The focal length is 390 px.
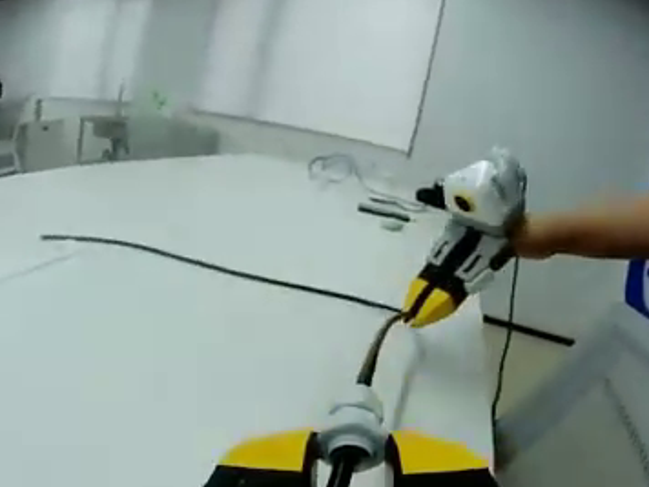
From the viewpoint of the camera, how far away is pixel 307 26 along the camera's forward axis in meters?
2.425

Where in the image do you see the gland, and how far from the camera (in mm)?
(352, 425), 108 mm

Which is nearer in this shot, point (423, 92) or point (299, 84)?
point (423, 92)

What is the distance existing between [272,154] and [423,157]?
1052mm

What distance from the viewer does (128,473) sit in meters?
0.200

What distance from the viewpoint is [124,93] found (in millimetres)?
3016

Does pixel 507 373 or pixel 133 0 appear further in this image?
pixel 133 0

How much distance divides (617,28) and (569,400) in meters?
2.728

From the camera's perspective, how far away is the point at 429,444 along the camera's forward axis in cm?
9.2

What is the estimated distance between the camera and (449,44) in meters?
2.154

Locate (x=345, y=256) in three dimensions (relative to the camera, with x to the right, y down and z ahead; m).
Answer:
(0.039, 0.024, 0.727)

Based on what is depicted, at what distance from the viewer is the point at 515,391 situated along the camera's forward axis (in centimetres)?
163.7

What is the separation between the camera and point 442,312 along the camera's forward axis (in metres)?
0.376

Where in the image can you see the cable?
(374,349)

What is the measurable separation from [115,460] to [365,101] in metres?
2.493

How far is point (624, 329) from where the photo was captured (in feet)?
0.794

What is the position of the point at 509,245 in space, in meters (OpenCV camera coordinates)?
(0.192, 0.001, 0.370)

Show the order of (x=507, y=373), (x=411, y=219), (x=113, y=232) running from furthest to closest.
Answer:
(x=507, y=373) > (x=411, y=219) > (x=113, y=232)

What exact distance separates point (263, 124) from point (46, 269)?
7.892 feet
